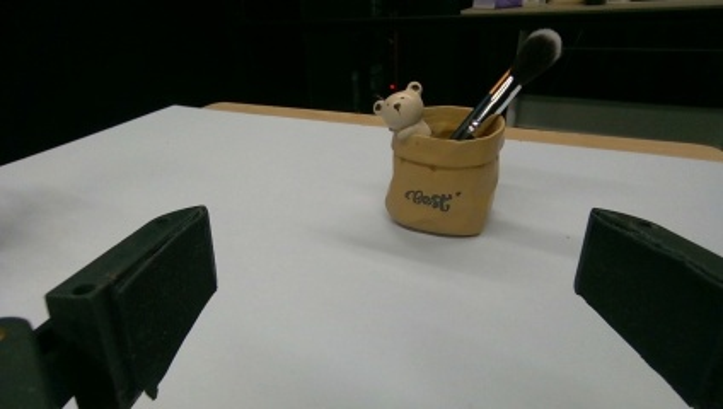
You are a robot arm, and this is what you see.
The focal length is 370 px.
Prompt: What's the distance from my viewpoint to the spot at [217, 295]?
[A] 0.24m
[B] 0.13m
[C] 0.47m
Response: A

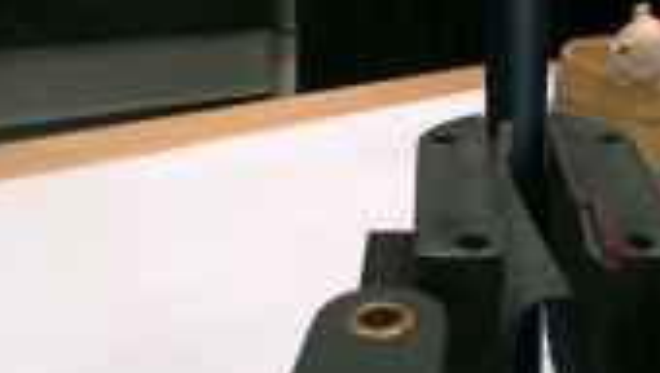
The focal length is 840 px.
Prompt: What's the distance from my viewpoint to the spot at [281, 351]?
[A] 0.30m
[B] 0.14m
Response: A

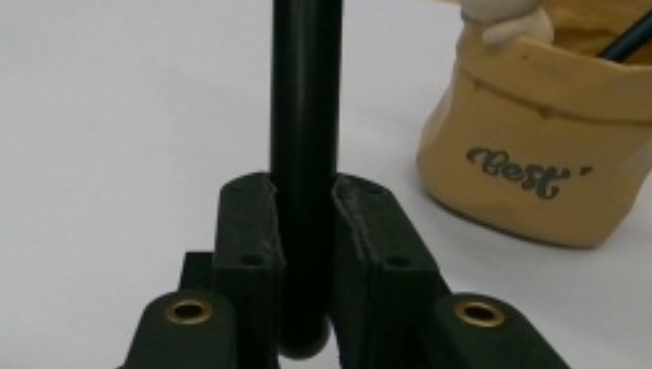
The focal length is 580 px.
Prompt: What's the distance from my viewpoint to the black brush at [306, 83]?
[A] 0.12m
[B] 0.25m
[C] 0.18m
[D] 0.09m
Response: D

